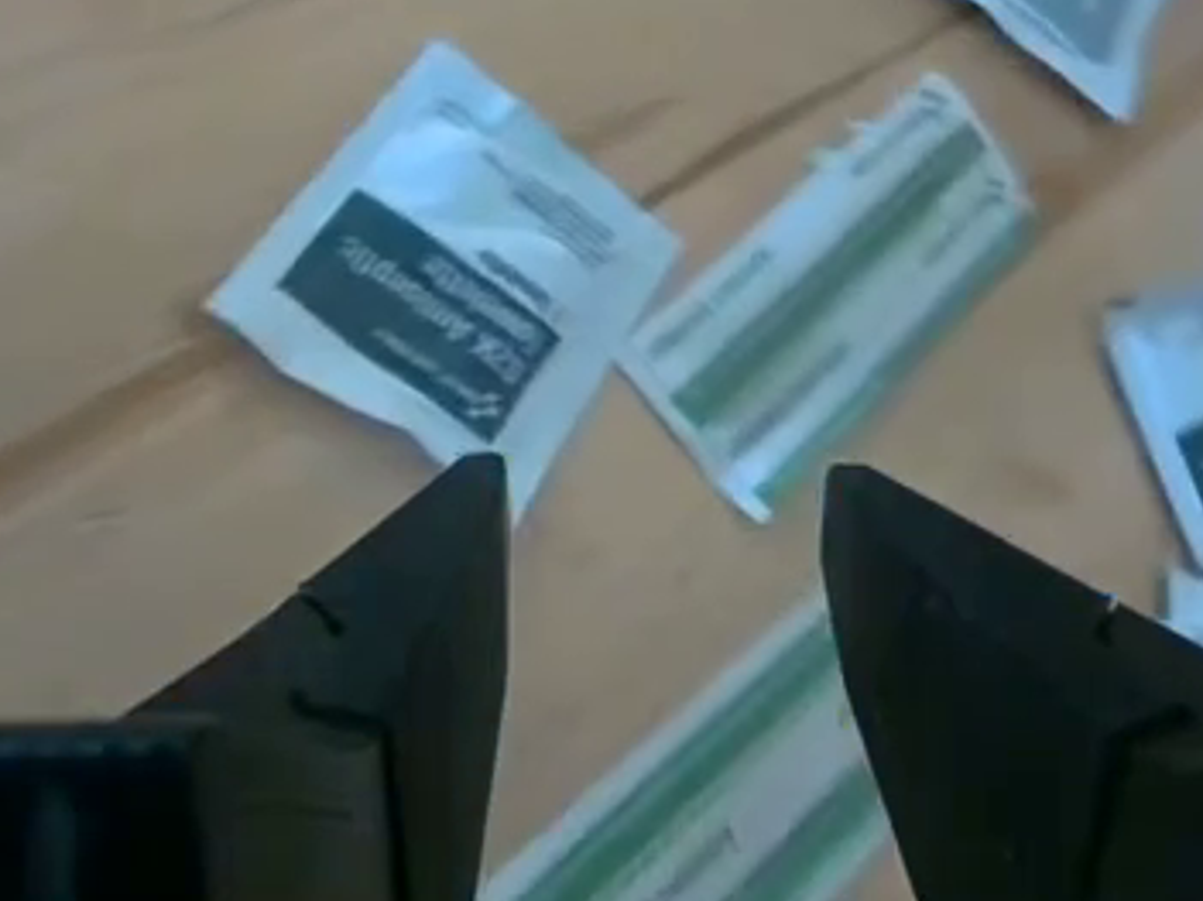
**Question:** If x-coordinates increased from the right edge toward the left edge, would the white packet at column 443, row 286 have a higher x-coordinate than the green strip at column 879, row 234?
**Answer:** Yes.

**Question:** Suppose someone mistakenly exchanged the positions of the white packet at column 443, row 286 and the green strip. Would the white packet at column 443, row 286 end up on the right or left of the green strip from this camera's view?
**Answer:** Right.

